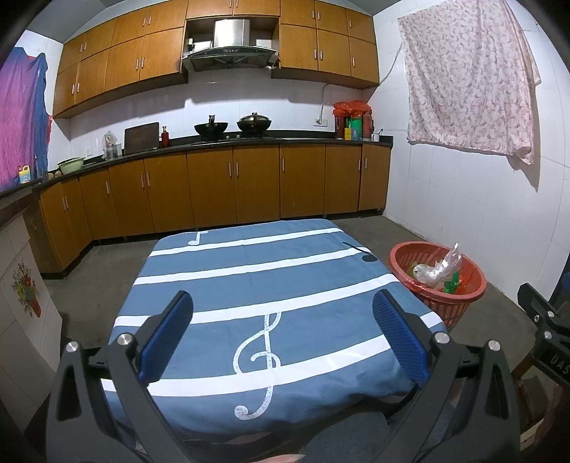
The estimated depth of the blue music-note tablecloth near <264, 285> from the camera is 40.0 centimetres.
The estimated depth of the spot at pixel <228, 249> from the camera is 53.0 centimetres.
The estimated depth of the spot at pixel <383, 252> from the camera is 149.3 centimetres.
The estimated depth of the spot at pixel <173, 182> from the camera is 157.1 centimetres.
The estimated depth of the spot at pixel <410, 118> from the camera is 152.5 centimetres.
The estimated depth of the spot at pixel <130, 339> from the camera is 6.0 centimetres.
